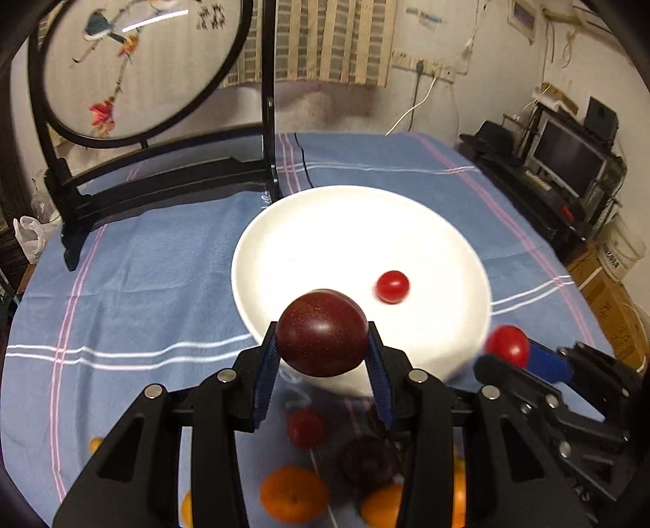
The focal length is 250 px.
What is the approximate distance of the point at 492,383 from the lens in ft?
0.305

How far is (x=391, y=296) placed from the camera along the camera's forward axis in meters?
0.218

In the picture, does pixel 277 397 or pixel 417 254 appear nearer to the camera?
pixel 277 397

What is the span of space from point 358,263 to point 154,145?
30.2 cm

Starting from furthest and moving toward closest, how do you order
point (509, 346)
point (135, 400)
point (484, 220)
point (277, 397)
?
point (484, 220) → point (277, 397) → point (509, 346) → point (135, 400)

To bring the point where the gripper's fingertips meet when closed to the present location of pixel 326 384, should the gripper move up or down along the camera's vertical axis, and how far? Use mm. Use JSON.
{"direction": "down", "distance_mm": 41}

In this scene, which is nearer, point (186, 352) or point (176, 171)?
point (186, 352)

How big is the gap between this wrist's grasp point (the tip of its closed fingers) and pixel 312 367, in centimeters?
3.6

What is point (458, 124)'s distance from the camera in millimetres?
970

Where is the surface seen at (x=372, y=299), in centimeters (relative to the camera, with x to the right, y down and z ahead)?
(5.0, 3.1, 23.5)

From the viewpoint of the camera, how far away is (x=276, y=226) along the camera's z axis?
0.267 metres

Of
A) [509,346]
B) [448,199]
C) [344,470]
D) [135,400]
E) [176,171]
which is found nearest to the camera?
[135,400]

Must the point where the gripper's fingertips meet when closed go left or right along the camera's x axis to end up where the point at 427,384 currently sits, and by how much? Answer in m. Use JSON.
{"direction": "right", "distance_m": 0.035}

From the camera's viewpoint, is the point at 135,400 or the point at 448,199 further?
the point at 448,199

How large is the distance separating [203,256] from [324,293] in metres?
0.206

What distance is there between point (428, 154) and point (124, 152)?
58.4 cm

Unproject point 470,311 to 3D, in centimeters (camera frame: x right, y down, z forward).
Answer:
(14.8, 4.4, 21.2)

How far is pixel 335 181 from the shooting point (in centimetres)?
38.5

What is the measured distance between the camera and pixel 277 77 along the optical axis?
0.656m

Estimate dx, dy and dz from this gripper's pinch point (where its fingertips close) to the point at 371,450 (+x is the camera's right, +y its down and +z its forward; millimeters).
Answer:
(34, 89, 3)

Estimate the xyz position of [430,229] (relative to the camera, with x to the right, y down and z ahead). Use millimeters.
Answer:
(136, -47, 287)

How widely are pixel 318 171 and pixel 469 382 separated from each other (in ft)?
1.224

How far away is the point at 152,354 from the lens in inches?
7.05

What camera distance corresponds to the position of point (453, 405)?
64 millimetres

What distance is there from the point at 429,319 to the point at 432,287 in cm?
4.0

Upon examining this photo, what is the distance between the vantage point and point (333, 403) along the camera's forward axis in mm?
171

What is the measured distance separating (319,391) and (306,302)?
0.371 feet
